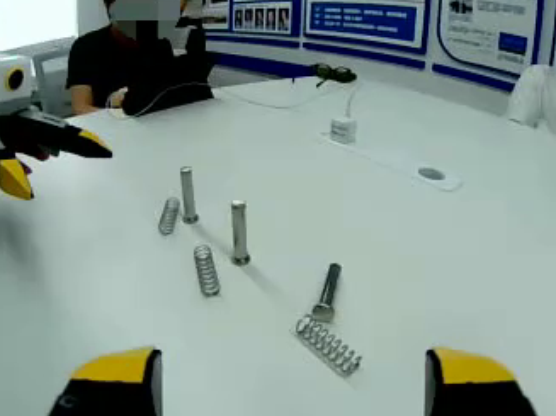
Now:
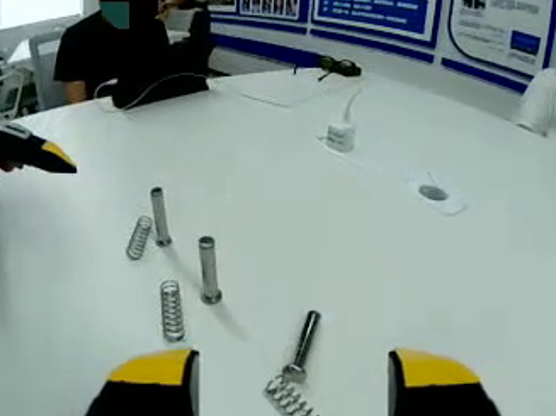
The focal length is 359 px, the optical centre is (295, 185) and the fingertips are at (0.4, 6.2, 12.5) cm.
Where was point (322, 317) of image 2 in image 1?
[342, 269]
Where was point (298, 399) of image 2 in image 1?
[326, 336]
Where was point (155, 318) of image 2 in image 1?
[191, 278]
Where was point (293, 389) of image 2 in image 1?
[321, 328]
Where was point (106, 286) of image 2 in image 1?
[140, 256]
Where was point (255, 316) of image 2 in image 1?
[282, 272]
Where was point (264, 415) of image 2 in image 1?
[294, 351]
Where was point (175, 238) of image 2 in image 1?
[201, 216]
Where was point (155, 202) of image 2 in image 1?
[184, 183]
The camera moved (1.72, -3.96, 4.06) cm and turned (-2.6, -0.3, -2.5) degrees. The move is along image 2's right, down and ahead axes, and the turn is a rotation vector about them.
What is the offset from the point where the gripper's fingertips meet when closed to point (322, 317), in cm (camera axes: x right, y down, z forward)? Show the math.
Match in image 1: (342, 269)
Lens distortion: small
Corrected for the turn = (342, 269) rotated by (2.6, 0.3, 2.5) degrees = (340, 254)
Parallax in y = 254 - 317 = -63 px
Pixels from centre = 254 - 185 = 69 px
Depth = (focal length * move down - pixels from centre * move ahead) / parallax = (359 * (-3.96) - 69 * 4.06) / (-63) = (-1421.64 - 280.14) / (-63) = -1701.78 / (-63) = 27.0 cm
Right of the camera ~ 2.2 cm
Down from the camera ~ 10.5 cm
From the fingertips = (right, down, depth) - fingertips = (2.2, 10.5, 27.0) - (0.4, 6.2, 12.5) = (1.8, 4.3, 14.5) cm
Between the fingers? no
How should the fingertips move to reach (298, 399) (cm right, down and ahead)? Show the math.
Match in image 1: (326, 336)
Lens distortion: too large to triangulate
Estimated depth ~ 19.8 cm
Right of the camera ~ 0.2 cm
Down from the camera ~ 13.6 cm
From the fingertips = (right, down, depth) - fingertips = (0.2, 13.6, 19.8) - (0.4, 6.2, 12.5) = (-0.2, 7.4, 7.3) cm
Between the fingers? no
